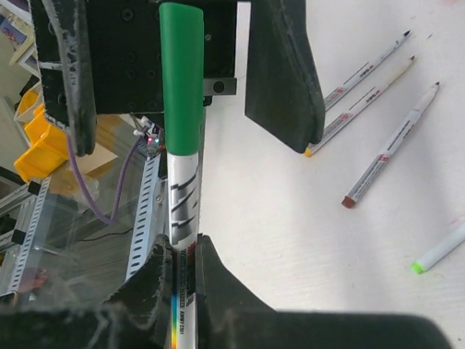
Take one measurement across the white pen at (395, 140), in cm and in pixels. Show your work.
Actual size ≈ 13.1 cm
Edge pixels: (345, 207), (438, 84)
Size in pixels = √((438 - 345)² + (207 - 84)²) = 154 px
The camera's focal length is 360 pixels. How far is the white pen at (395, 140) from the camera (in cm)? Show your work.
Depth = focal length × actual size / size in pixels = 360 × 13.1 / 154 = 30.6 cm
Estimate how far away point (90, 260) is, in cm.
57.8
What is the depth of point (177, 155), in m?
0.108
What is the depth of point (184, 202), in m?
0.116
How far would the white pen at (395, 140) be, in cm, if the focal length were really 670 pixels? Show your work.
Depth = focal length × actual size / size in pixels = 670 × 13.1 / 154 = 57.0 cm
